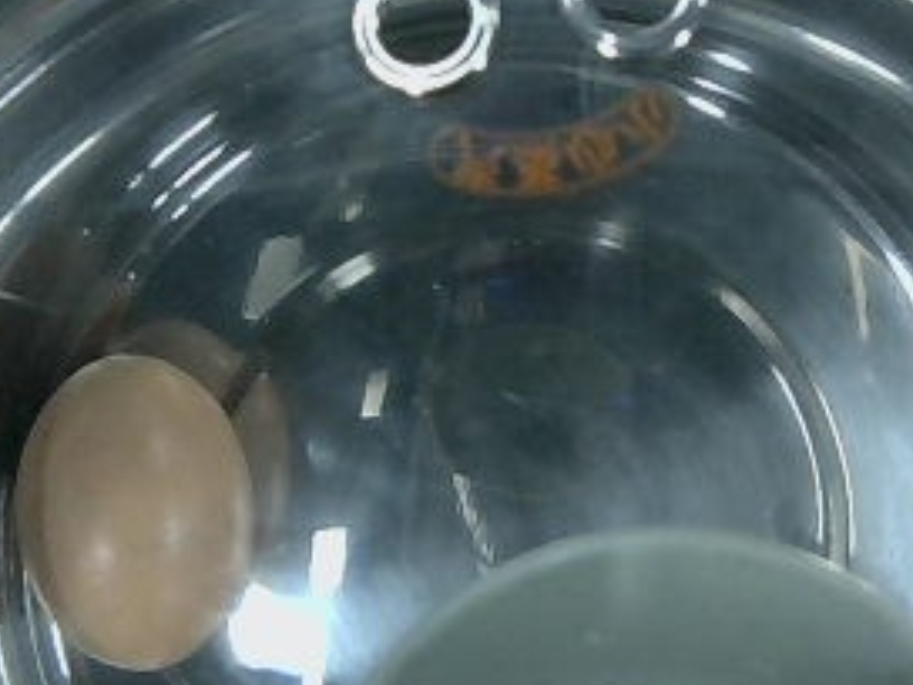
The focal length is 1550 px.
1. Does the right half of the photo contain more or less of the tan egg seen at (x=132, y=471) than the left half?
Less.
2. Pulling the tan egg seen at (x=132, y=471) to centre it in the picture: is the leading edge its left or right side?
Right.
